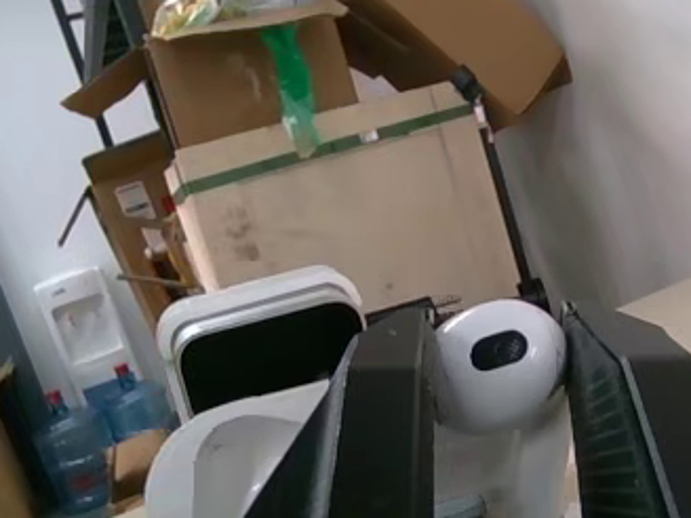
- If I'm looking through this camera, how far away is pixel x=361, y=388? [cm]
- 7.4 cm or so.
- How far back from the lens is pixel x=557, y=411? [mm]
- I'd say 95 mm.
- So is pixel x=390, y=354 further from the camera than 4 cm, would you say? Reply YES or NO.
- YES.
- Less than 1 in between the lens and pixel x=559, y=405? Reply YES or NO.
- NO.
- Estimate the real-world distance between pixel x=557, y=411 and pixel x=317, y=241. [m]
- Close to 0.974 m.
